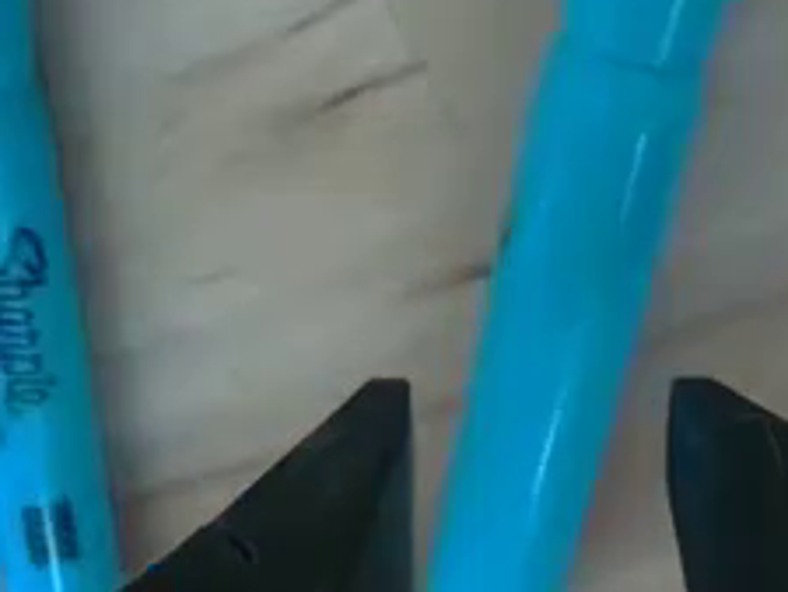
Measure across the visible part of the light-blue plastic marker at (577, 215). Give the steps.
Physical span ≈ 1.6 cm
Edges: (514, 202), (665, 234)
Span in pixels = √((665 - 514)² + (234 - 202)²) = 154 px
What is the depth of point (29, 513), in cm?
15.8
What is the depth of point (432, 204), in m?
0.138
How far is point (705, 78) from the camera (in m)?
0.121
